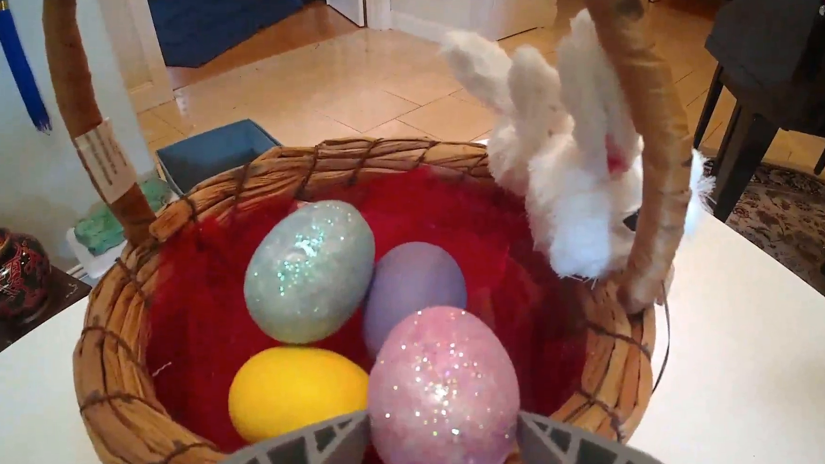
Query: In relation to the pink glitter egg @ (442, 401), is the yellow egg @ (297, 392) right or left in the image?
Result: left
Query: For a robot that picked up the pink glitter egg @ (442, 401), which way would it carry it to reach the teal glitter egg @ (306, 273), left or right in the frame?
Result: left
Query: Which horizontal direction should the brown wicker basket @ (120, 348) be moved so that it is in the centre of the image, not off to one side?
Result: right
Query: Does the teal glitter egg @ (306, 273) measure narrower than 9 centimeters? Return a boolean.
Result: True
Query: Taking the brown wicker basket @ (120, 348) as the reference point, is the purple egg @ (416, 281) to the right or to the left in the picture?
Result: right
